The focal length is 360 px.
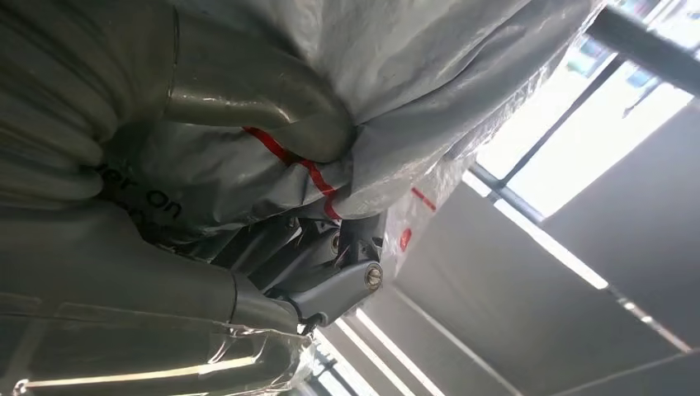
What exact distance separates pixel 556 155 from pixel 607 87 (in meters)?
0.468

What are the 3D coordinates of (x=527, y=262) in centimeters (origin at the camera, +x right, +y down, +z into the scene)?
(120.1, 40.4, 237.7)

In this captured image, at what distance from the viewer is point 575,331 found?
2.327 m

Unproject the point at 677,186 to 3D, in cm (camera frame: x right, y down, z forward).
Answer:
(170.4, -8.2, 182.7)

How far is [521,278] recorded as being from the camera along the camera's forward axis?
7.993ft

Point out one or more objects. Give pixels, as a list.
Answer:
- crumpled film (430, 75)

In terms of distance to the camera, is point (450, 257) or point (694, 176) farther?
point (450, 257)

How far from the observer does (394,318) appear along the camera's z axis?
2.939m

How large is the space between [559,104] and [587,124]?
202 millimetres

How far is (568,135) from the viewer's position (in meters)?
2.220

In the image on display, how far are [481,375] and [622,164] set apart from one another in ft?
5.674

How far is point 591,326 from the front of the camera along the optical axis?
7.426 ft

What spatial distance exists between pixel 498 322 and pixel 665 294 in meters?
1.003

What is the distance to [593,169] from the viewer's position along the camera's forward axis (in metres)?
2.186

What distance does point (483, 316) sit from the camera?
268.1 centimetres

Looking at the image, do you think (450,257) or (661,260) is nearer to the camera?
(661,260)

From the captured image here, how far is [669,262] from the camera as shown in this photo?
1.945m
